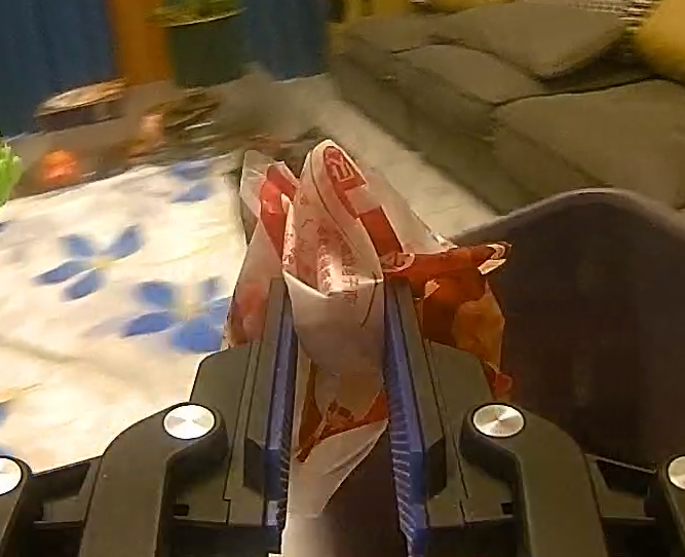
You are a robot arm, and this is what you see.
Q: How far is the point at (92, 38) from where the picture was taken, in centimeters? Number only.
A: 280
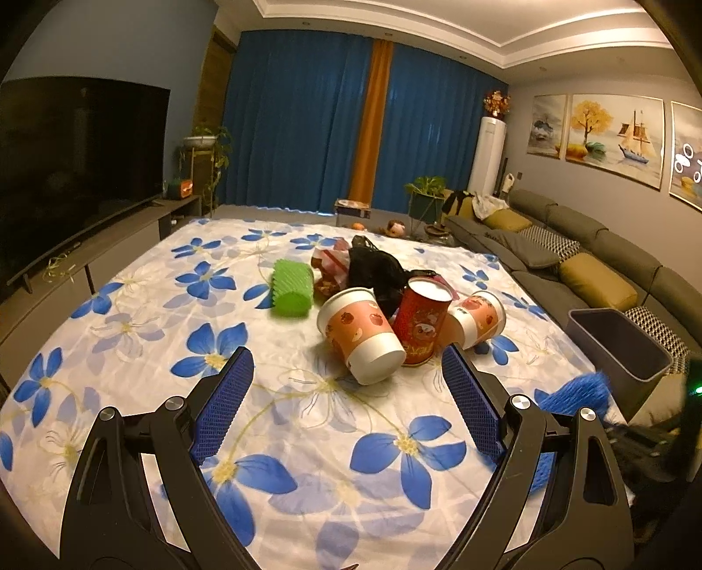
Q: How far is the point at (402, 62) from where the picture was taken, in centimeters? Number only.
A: 238
